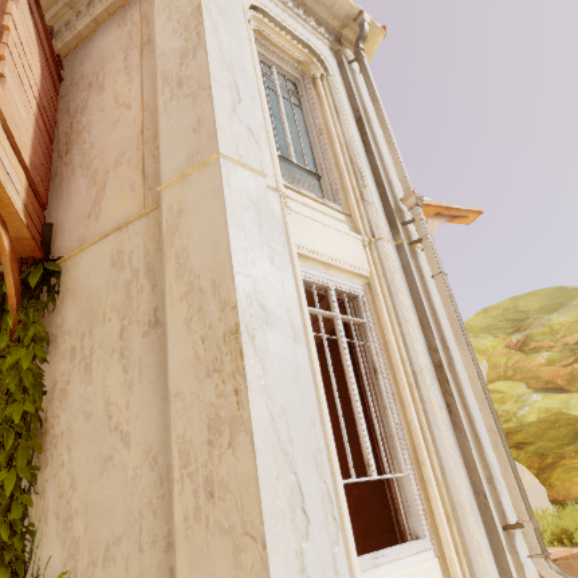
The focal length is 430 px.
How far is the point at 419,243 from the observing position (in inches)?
229

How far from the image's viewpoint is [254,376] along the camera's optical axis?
9.43ft

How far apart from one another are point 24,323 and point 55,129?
307 centimetres

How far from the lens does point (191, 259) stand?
347 cm

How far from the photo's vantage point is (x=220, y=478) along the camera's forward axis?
2.66 m

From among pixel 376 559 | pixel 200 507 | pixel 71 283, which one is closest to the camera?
pixel 200 507

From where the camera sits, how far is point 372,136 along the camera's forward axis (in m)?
6.44

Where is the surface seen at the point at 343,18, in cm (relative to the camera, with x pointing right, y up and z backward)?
(90, 448, -736)

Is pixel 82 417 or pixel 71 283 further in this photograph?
pixel 71 283

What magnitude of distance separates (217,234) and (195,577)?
7.75ft

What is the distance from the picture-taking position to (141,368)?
139 inches

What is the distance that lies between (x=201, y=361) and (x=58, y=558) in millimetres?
2029

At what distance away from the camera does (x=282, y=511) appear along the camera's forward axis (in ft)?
8.33

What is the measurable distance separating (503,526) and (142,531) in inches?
130

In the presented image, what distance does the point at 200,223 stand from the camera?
3.56 metres

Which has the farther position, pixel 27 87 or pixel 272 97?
pixel 272 97

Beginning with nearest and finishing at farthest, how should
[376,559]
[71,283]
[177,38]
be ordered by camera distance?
[376,559], [71,283], [177,38]

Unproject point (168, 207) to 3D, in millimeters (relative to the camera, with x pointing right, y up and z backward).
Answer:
(-1089, 725, -3845)

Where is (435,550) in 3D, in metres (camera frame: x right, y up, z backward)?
(1.32, -2.38, -3.85)

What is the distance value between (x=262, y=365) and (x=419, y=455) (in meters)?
2.21

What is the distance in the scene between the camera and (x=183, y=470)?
2.81 m

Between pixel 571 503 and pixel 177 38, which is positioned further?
pixel 571 503

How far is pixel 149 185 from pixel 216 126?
39.5 inches
